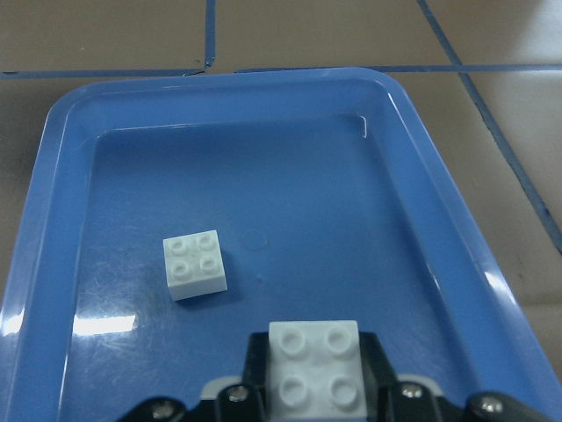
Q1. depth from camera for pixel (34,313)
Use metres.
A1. 0.208

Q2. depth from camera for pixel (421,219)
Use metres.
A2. 0.271

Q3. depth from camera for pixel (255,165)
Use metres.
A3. 0.306

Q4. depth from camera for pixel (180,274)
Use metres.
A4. 0.224

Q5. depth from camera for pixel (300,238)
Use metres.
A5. 0.269

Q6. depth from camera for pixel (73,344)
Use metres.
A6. 0.223

